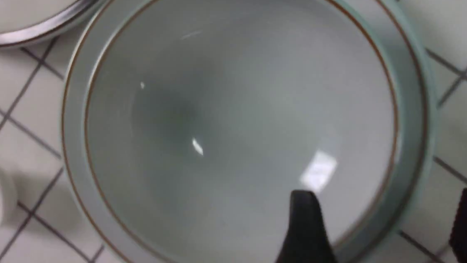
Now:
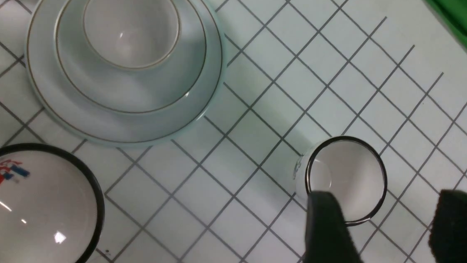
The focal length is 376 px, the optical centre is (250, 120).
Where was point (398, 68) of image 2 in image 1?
out of view
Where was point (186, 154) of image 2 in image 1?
out of view
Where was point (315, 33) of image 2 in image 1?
out of view
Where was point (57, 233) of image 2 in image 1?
out of view
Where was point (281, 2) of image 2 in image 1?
out of view
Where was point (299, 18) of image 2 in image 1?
out of view
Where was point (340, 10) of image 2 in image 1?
out of view
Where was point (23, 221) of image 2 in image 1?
out of view
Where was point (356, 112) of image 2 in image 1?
out of view
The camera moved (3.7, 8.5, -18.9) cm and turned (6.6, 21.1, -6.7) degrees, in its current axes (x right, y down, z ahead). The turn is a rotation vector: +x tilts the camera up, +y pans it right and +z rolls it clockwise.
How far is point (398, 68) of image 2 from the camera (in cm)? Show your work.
Match in image 1: out of view, so can't triangulate
Estimated depth ~ 44.0 cm
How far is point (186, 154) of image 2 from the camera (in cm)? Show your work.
Match in image 1: out of view, so can't triangulate
Estimated depth ~ 37.7 cm
